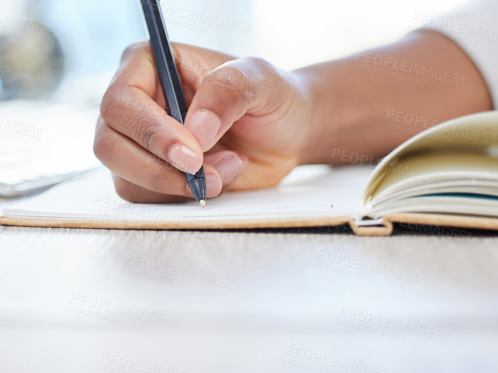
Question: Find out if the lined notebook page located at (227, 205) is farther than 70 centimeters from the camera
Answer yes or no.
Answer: no

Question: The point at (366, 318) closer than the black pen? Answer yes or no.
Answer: yes

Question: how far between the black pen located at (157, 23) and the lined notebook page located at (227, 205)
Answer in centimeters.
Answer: Roughly 10.6 centimeters.

